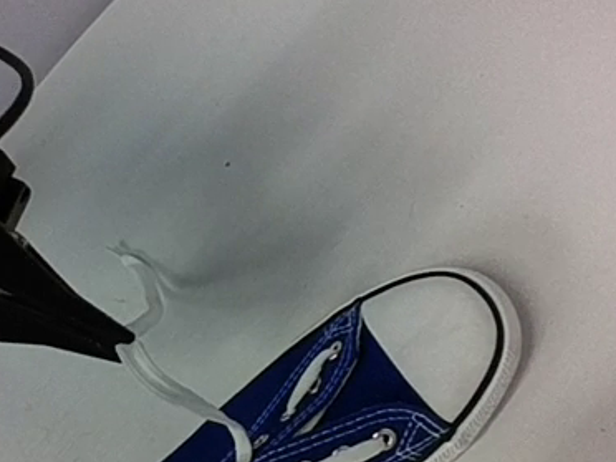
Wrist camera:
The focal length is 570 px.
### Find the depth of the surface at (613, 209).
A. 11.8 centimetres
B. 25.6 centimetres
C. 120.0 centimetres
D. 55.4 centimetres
B.

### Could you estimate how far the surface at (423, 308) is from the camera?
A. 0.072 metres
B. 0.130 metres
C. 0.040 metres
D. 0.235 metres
D.

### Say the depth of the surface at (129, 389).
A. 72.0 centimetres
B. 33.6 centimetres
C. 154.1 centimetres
B.

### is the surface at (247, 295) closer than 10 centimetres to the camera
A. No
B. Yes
A.

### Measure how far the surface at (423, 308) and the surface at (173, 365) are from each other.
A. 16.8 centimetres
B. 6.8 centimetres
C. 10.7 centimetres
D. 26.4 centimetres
A.

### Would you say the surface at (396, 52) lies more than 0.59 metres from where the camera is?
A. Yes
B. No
B.

